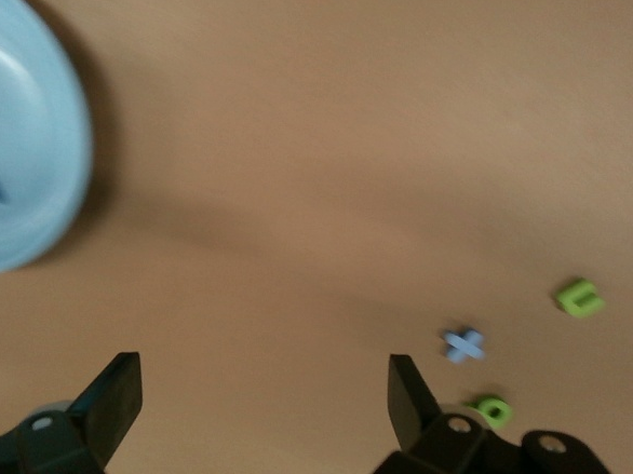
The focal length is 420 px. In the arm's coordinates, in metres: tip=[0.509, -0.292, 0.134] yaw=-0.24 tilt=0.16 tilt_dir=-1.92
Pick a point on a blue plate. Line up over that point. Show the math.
Blue plate: at (14, 112)
Going straight down, the gripper lands at: (279, 258)
Offset right in the image ≈ -0.172 m
Offset up in the image ≈ 0.105 m
Image right, in the arm's axes = (cos(yaw), sin(yaw)) = (cos(-0.24), sin(-0.24)) = (0.971, -0.238)
Image up, in the arm's axes = (-sin(yaw), cos(yaw)) = (0.238, 0.971)
Move = offset right × image right + offset up × image up = -0.172 × (0.971, -0.238) + 0.105 × (0.238, 0.971) = (-0.142, 0.143) m
Target = tip + move = (0.509, -0.292) + (-0.142, 0.143) = (0.367, -0.149) m
Length of the move = √((-0.142)² + 0.143²) = 0.202 m
Lined up to begin with (within 0.02 m)? 0.202 ≥ 0.02, so no
